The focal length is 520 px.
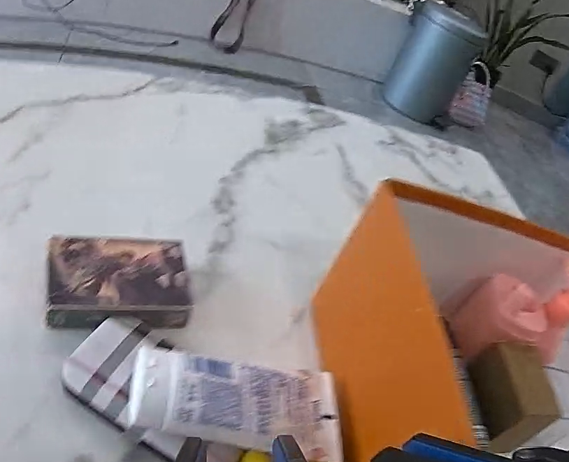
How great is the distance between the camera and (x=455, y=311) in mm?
392

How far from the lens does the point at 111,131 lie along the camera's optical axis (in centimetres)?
44.3

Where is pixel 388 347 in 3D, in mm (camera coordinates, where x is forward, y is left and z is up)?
(265, -55, -60)

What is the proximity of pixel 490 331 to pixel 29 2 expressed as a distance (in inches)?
64.50

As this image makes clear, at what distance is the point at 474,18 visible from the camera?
1.951m

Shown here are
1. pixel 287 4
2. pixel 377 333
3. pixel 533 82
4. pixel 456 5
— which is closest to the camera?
pixel 377 333

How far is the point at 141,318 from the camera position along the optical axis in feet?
0.967

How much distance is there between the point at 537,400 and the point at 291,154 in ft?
1.049

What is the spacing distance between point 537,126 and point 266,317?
253.2 cm

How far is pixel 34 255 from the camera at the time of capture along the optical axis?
317mm

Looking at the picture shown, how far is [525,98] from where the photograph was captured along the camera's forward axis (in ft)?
7.813

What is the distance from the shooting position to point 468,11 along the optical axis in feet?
6.446

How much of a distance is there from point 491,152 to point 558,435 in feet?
5.594

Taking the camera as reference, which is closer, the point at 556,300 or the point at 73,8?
the point at 556,300

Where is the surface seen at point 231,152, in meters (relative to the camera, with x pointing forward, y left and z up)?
(0.479, 0.048, 0.074)

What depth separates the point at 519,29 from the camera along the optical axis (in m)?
1.882

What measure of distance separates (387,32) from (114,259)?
1.705 m

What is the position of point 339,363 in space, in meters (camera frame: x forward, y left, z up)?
(0.311, -0.034, -0.080)

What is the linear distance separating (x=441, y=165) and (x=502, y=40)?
1.622m

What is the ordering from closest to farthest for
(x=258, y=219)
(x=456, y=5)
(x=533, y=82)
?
(x=258, y=219) → (x=456, y=5) → (x=533, y=82)

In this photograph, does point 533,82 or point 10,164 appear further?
point 533,82

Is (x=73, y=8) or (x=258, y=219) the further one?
(x=73, y=8)

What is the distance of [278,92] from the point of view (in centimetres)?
155.8
